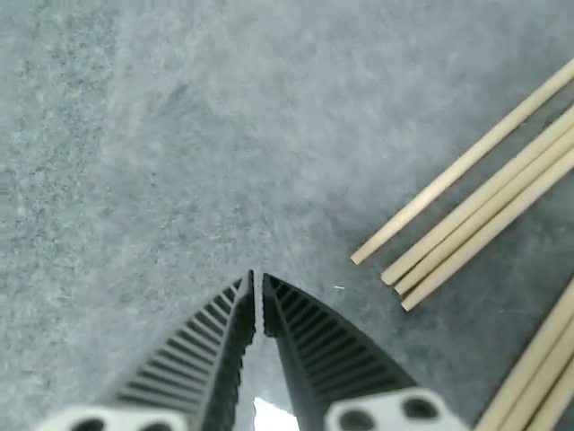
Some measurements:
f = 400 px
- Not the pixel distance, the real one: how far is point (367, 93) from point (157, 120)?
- 0.109 m
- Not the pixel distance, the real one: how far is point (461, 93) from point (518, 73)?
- 0.023 m
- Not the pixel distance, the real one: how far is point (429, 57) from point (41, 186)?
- 0.212 m
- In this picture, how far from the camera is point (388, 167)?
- 0.173 m
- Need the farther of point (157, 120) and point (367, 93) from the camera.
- Point (157, 120)
